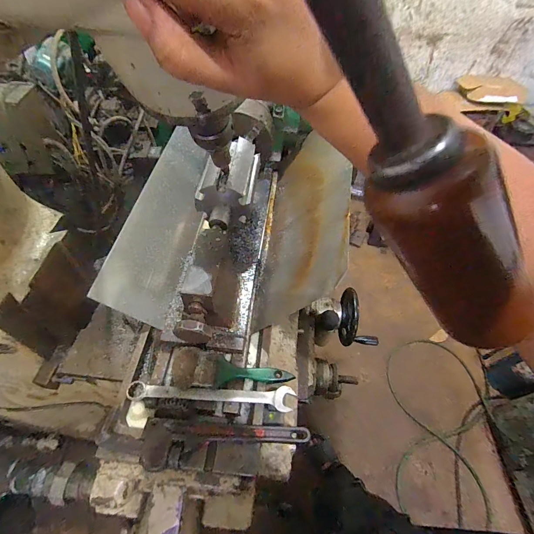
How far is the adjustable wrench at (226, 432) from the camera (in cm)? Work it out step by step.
Edge pixels: (144, 442), (308, 442)
Real size parallel to the image plane: about 25.5 cm
Size in pixels = 308 - 144 = 164 px
Focal length: about 310 px
Distance = focal length * real size / size in pixels = 310 * 25.5 / 164 = 48.2 cm
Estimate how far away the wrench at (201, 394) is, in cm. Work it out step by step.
Edge pixels: (126, 391), (295, 396)
Real size parallel to the image plane: about 29.0 cm
Size in pixels = sqrt((295 - 126)^2 + (396 - 391)^2) = 169 px
Distance = focal length * real size / size in pixels = 310 * 29.0 / 169 = 53.2 cm
